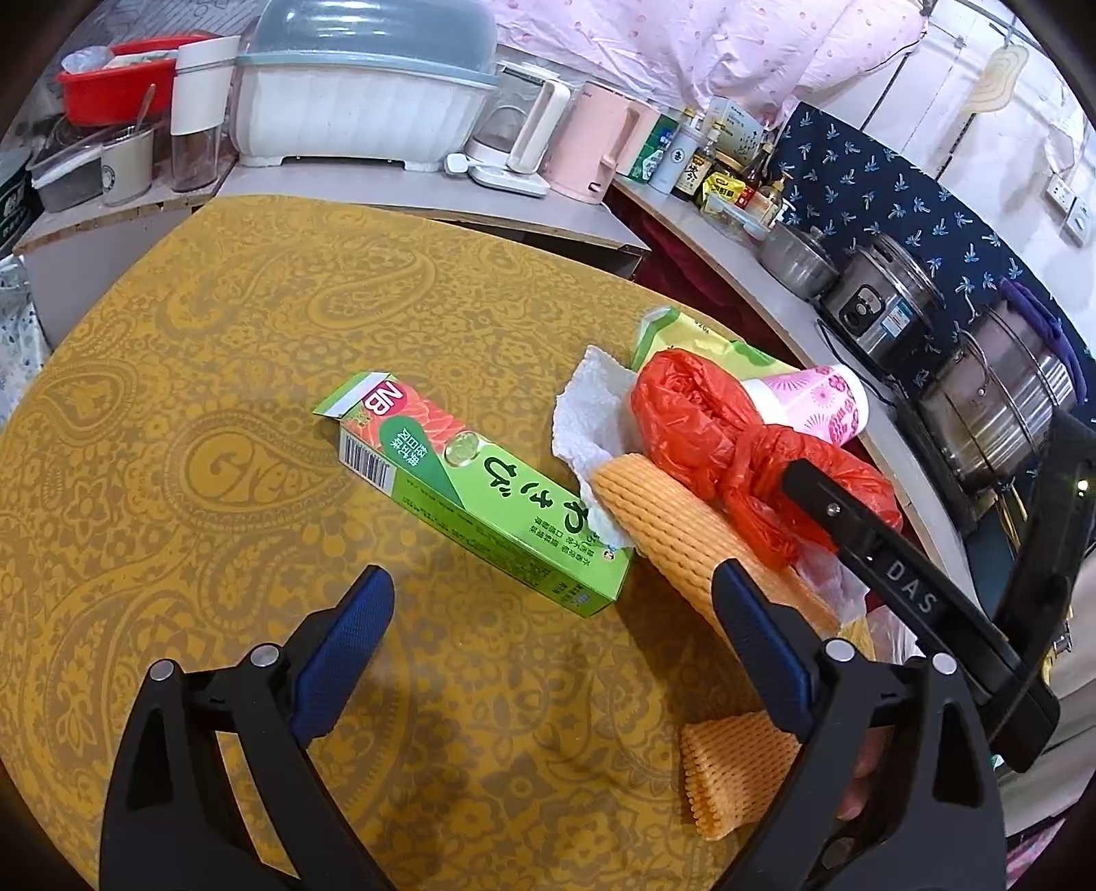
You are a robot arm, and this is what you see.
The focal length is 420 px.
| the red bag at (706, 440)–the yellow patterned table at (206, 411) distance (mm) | 266 |
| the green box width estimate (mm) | 48 |
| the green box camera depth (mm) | 183 |
